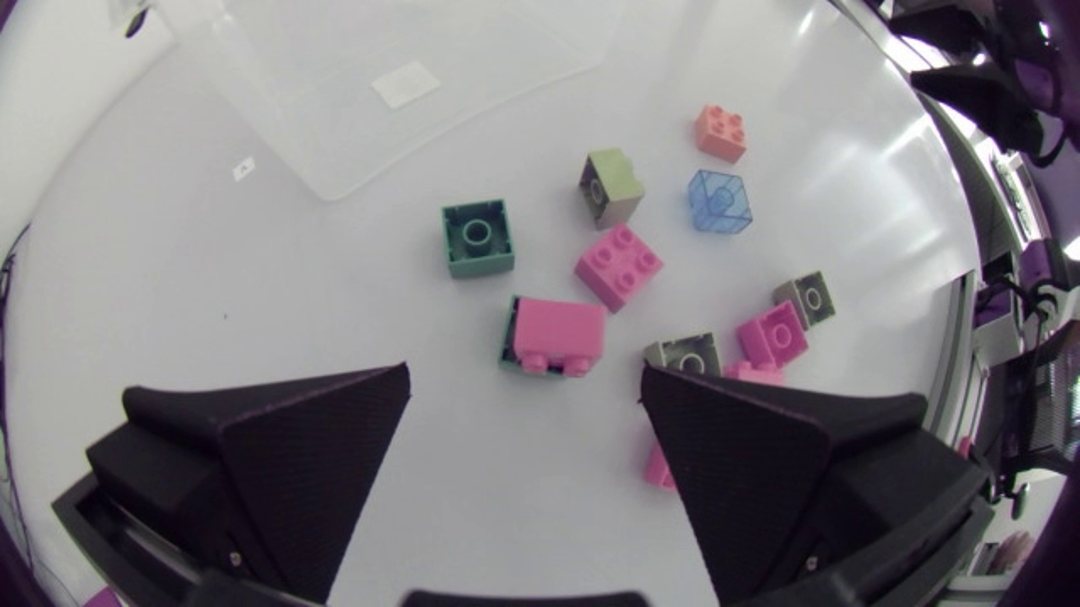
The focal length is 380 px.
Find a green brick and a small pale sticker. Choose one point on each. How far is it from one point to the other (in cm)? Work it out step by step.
Green brick: pixel (475, 221), depth: about 18.2 cm
Small pale sticker: pixel (410, 81), depth: about 24.1 cm
Gap in the image plane: about 12.7 cm
Depth gap = 24.1 - 18.2 = 5.9 cm
Distance = sqrt(gap in the image plane^2 + depth gap^2) = sqrt(12.7^2 + 5.9^2) = 14.0 cm
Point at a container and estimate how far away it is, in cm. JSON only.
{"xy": [350, 76], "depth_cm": 24.3}
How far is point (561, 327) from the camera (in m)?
0.13
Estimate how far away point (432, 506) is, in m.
0.15
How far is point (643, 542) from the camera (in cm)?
15.1
